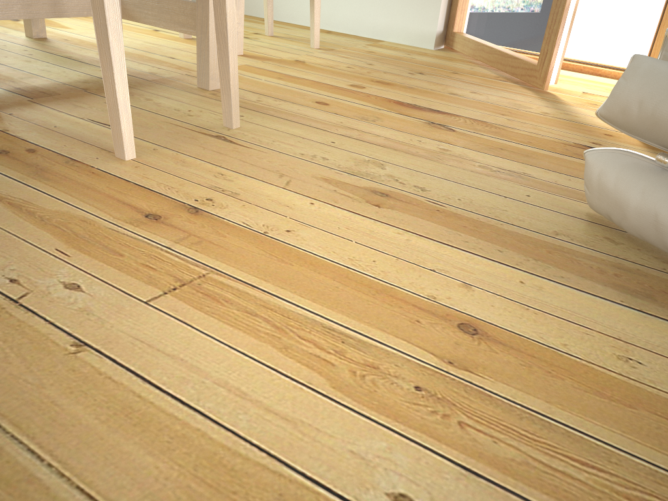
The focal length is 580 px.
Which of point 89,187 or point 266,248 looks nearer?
point 266,248

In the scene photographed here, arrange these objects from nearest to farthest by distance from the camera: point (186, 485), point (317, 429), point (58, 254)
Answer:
1. point (186, 485)
2. point (317, 429)
3. point (58, 254)

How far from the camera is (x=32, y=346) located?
0.63 meters

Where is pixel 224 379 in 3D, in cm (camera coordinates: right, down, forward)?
(-12, 15, 61)

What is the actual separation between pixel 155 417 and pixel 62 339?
17 cm

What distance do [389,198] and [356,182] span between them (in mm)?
91

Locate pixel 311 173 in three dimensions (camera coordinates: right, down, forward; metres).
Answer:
(-0.05, -0.12, 1.18)

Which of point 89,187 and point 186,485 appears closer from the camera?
point 186,485

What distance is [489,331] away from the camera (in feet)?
2.42

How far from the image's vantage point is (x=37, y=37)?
7.05 ft

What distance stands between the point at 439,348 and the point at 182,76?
1.43m

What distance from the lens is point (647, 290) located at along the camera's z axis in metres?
0.87

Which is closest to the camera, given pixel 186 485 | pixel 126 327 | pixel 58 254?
pixel 186 485

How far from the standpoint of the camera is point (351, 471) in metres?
0.52

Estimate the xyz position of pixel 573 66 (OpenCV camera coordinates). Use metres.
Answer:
(1.09, -0.76, 2.65)

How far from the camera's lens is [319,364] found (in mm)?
648

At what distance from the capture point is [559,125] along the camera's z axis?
1725 mm

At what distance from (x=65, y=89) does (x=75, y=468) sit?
51.8 inches

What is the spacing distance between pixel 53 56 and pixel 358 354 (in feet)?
5.65

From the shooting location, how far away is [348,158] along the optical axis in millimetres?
1282

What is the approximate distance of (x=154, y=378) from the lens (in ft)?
1.98

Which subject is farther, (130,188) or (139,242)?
(130,188)

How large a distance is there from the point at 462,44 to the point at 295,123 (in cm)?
155
